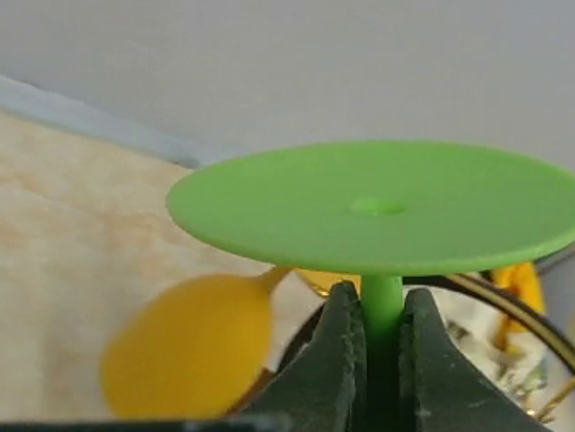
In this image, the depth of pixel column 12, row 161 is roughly 0.564 m.
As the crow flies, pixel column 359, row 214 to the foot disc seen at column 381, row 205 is 0.006 m.
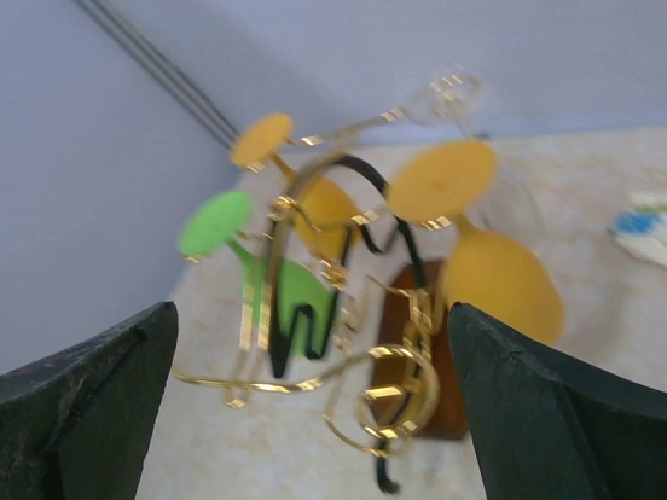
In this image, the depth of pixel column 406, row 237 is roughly 0.527 m.
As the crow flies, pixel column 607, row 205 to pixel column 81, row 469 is 0.563 m.
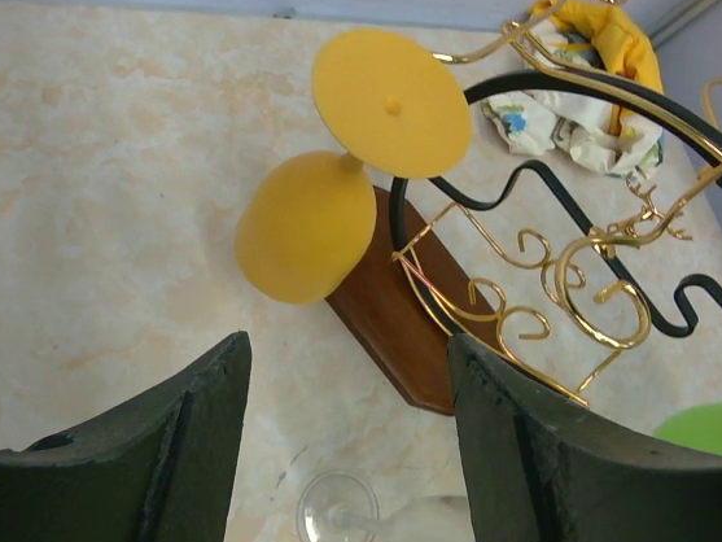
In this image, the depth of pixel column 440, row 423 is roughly 0.462 m.
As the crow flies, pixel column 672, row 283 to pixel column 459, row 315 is 0.372 m.
